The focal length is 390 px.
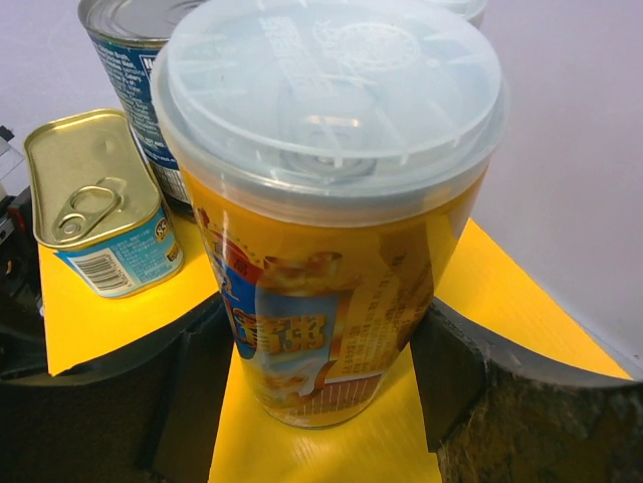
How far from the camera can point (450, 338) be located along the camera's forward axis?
9.5 cm

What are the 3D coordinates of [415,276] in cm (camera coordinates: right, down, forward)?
(2.0, 0.7, 8.8)

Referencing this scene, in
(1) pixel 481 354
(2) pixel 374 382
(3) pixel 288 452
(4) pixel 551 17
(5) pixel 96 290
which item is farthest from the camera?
(4) pixel 551 17

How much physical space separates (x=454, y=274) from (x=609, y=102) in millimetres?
329

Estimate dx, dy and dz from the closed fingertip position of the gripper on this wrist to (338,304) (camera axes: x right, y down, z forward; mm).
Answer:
(4, -6, -62)

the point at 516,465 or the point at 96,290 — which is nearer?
the point at 516,465

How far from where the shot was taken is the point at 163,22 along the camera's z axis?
162mm

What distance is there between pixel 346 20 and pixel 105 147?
179 millimetres

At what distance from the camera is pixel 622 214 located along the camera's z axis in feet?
1.461

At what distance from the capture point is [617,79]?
0.384 m

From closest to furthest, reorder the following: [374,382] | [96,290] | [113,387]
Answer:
[113,387] → [374,382] → [96,290]

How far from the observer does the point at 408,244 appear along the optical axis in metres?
0.076

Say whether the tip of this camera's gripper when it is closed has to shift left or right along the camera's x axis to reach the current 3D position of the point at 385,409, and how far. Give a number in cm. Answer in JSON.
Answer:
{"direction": "right", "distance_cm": 2.7}

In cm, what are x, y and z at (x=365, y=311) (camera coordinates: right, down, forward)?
(0.9, 1.5, 9.2)

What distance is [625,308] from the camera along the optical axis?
0.501 metres

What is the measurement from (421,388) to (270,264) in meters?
0.076

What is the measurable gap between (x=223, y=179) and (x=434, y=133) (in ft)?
0.119

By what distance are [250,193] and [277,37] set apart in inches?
1.44

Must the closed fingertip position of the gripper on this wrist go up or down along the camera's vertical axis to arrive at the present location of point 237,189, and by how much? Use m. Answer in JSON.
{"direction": "up", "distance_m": 0.028}

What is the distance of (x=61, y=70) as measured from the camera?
633mm

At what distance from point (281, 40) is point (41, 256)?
223 mm

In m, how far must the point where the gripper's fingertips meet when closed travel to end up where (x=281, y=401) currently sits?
0.041

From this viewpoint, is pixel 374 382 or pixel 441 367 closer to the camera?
pixel 441 367

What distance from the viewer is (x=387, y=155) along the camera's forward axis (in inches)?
2.50

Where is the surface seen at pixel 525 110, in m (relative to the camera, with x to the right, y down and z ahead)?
(0.245, -0.166, 0.475)

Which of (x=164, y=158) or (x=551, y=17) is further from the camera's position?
(x=551, y=17)

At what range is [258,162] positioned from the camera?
6.2cm
